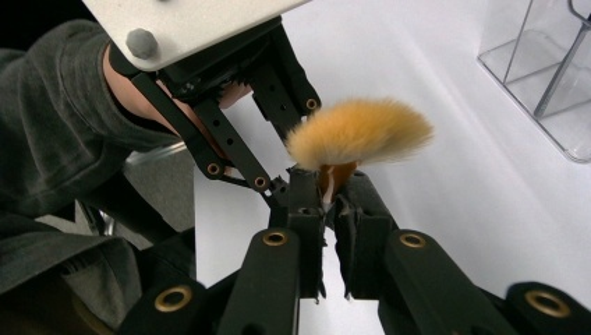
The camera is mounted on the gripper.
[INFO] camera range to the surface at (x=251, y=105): 13 inches
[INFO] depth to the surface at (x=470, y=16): 12 inches
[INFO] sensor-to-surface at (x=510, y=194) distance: 8 inches
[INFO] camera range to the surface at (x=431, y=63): 11 inches
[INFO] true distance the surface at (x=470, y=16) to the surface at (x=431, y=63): 3 inches
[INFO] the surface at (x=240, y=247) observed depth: 10 inches
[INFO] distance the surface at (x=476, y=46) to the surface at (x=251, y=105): 9 inches
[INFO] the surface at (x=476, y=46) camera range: 11 inches
